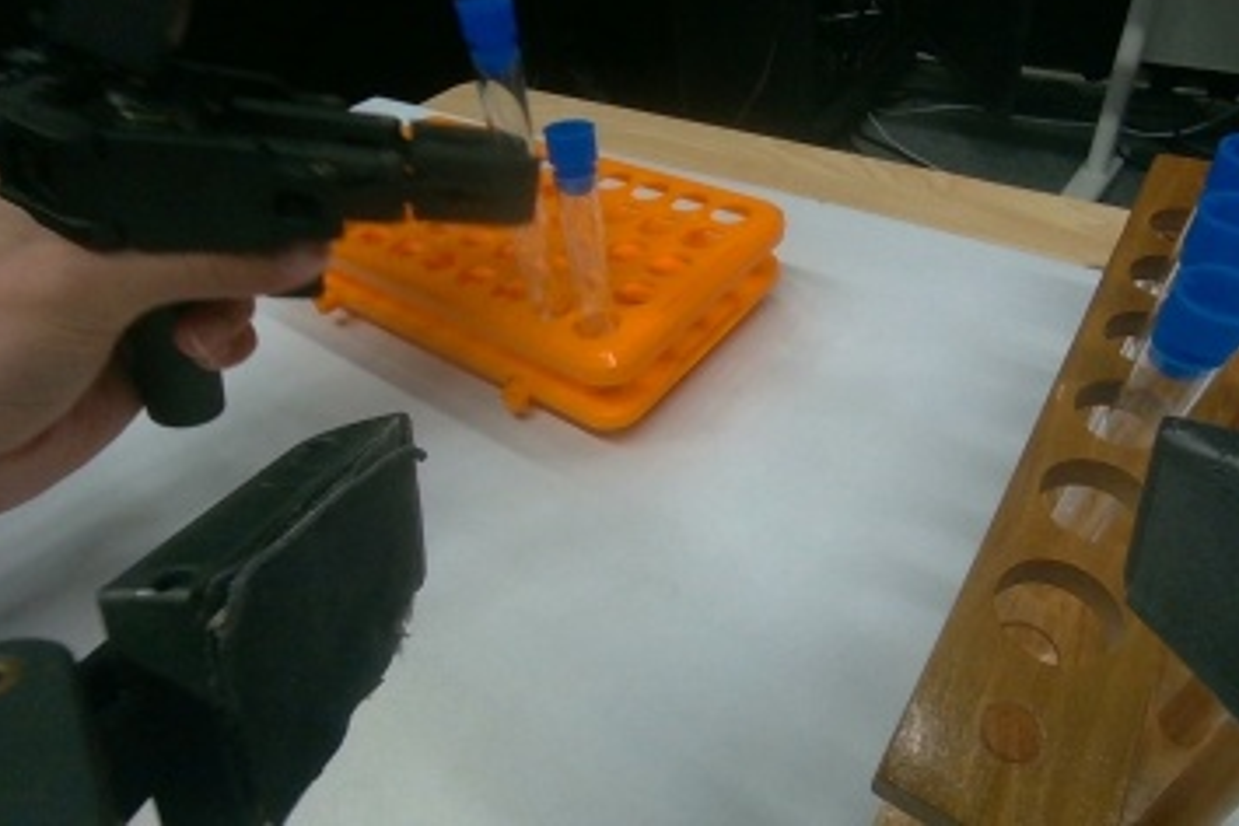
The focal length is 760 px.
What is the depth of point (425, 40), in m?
1.400
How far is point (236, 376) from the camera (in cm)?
35.7
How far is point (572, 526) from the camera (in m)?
0.274
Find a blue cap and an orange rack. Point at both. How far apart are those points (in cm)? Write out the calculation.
Blue cap: pixel (1212, 309), depth ~ 14.3 cm
Orange rack: pixel (421, 274), depth ~ 31.5 cm
Difference across the image ~ 21.4 cm
Depth difference = 31.5 - 14.3 = 17.2 cm
Straight-line distance = sqrt(difference across the image**2 + depth difference**2) = sqrt(21.4**2 + 17.2**2) = 27.5 cm
